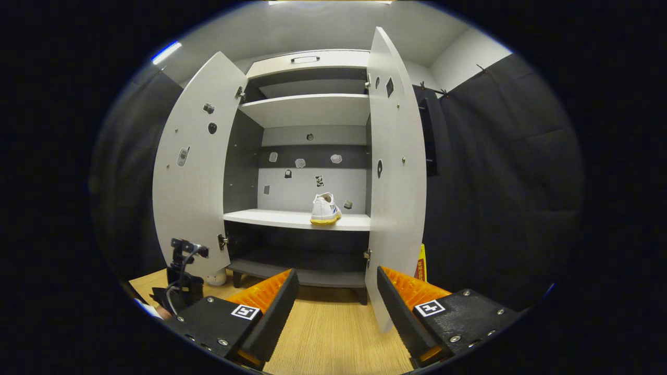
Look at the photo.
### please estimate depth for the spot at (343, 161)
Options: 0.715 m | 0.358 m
0.715 m

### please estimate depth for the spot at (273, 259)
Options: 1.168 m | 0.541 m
0.541 m

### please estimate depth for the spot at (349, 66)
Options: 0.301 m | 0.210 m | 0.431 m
0.431 m

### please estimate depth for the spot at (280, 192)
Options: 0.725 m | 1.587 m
0.725 m

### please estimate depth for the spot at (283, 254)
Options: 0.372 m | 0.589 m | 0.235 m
0.589 m

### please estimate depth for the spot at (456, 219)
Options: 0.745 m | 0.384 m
0.745 m

